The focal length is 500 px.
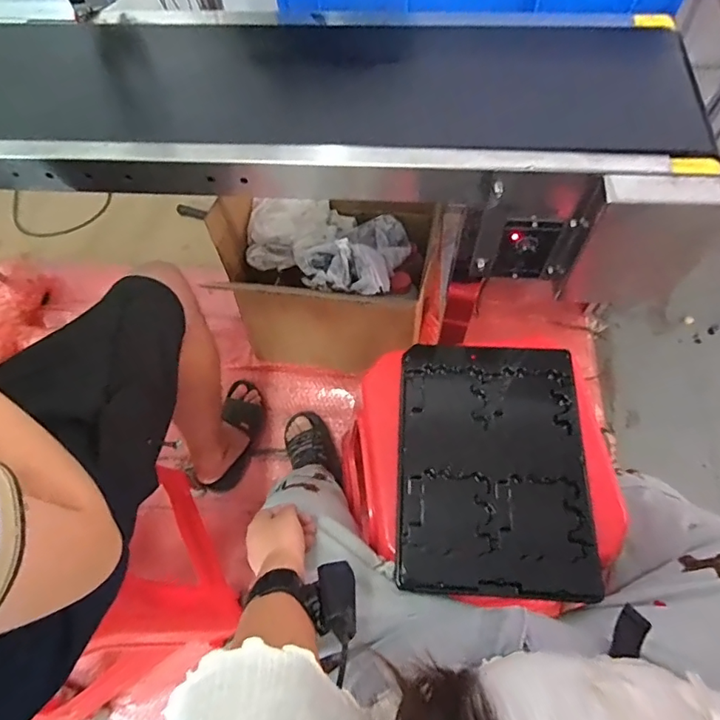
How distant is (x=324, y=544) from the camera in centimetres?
59.2

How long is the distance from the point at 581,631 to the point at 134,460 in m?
0.507

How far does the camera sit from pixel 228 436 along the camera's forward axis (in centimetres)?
106.5

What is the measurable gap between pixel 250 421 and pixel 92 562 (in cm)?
75.0

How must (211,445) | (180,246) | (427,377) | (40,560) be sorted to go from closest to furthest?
(40,560) < (427,377) < (211,445) < (180,246)

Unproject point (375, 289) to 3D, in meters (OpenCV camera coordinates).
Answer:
(0.028, -0.132, 0.929)

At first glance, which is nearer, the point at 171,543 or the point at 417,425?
the point at 417,425

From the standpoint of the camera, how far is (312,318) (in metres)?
1.074

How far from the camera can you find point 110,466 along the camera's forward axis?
57.1 centimetres

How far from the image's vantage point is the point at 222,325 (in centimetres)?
127.5

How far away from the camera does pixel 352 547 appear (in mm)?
598

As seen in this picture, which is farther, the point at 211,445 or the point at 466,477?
the point at 211,445

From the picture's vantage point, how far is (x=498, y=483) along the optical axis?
0.578 meters

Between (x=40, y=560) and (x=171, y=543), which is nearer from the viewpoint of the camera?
(x=40, y=560)

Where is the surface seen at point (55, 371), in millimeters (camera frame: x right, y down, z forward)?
(-337, 13, 552)

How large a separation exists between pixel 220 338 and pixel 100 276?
474 millimetres

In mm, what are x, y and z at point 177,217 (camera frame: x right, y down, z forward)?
(-546, -424, 1485)

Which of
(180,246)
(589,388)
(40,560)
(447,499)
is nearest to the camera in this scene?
(40,560)

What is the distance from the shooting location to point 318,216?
1075 millimetres

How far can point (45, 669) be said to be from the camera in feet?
1.438

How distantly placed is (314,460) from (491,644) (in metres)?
0.704

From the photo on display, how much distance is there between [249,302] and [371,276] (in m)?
0.295

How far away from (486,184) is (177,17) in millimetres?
457
